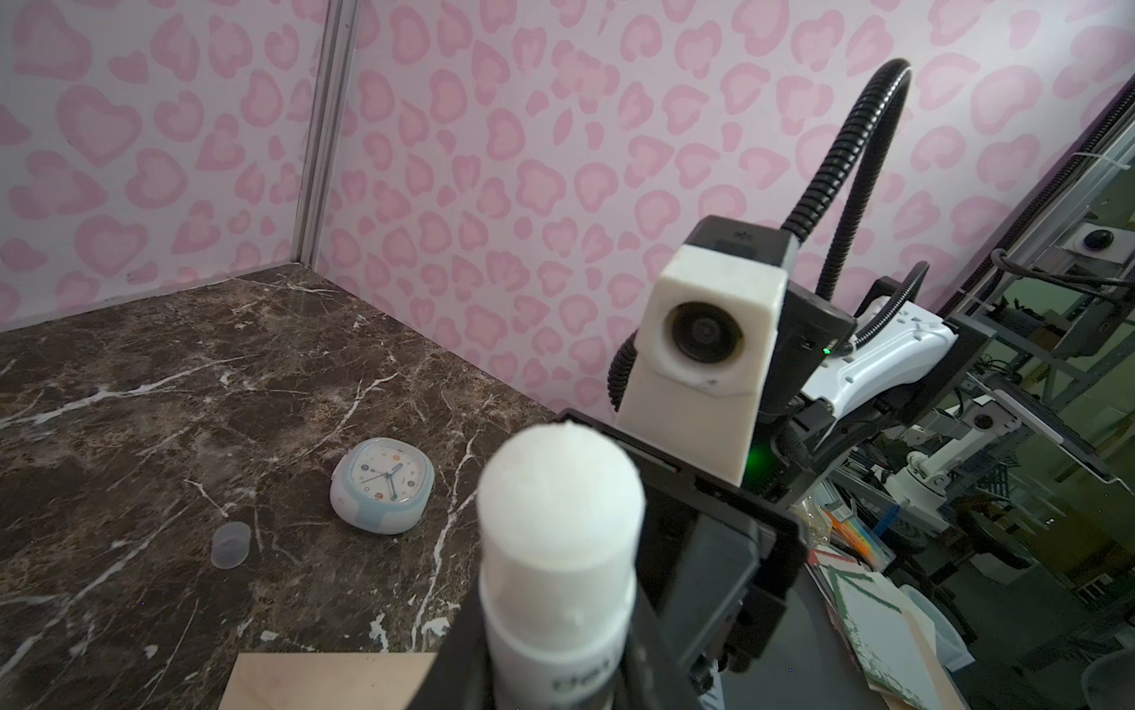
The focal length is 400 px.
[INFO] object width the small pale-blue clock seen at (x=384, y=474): 97 millimeters
